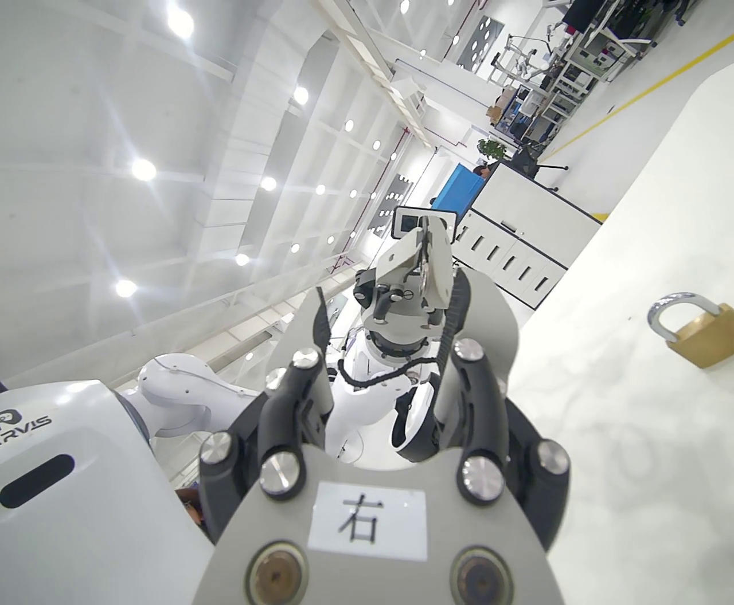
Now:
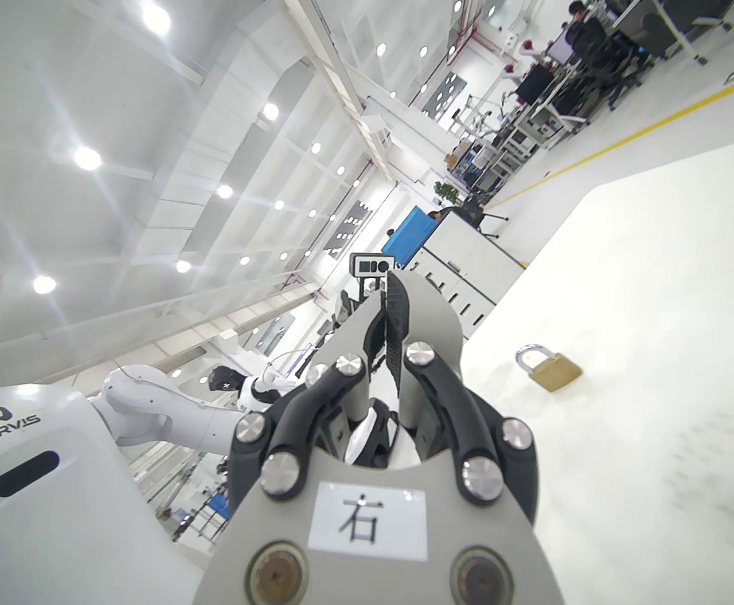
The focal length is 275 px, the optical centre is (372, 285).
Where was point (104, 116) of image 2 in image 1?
[146, 128]
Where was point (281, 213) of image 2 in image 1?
[324, 198]
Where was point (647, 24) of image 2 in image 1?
out of view
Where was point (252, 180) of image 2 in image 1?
[292, 169]
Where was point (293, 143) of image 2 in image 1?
[327, 124]
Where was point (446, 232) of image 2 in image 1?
[496, 188]
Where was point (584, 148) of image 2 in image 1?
[653, 73]
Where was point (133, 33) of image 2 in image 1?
[157, 41]
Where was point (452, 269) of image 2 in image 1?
[506, 230]
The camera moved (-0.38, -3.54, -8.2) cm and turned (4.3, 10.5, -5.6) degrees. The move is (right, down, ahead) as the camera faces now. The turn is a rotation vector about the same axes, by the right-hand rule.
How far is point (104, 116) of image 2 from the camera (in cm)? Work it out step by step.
In image 1: (146, 128)
Lens distortion: too large to triangulate
Depth by eye: about 211.7 cm
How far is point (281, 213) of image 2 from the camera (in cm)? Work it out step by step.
In image 1: (324, 198)
Lens distortion: small
With the camera's turn undone = (324, 198) rotated by (-4.3, -10.5, 5.6) degrees = (280, 210)
Disparity in y = 210 - 213 = -3 px, too small to triangulate
Depth by eye: about 512.2 cm
